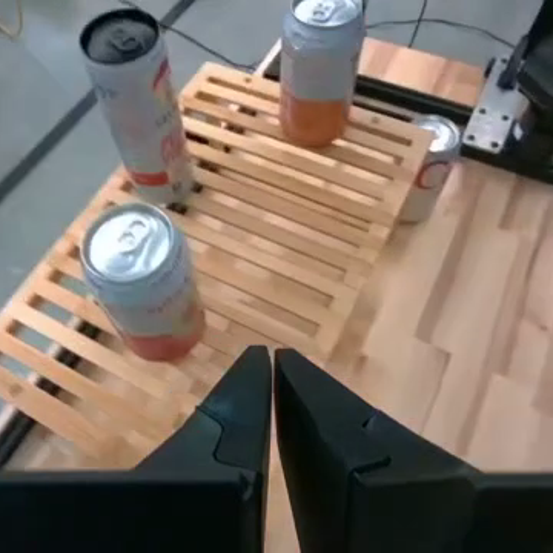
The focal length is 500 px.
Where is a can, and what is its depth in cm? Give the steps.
Position in the image: (307, 56)
Opposite edges: (281, 70), (355, 74)
Apparent size = sqrt((355 - 281)^2 + (74 - 70)^2) = 74 px
Physical size: about 6.0 cm
Distance from the camera = focal length * physical size / apparent size = 500 * 6.0 / 74 = 40.5 cm
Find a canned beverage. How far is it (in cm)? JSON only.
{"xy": [123, 46], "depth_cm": 32.2}
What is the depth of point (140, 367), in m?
0.38
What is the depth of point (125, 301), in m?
0.28
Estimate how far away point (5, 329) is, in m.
0.40
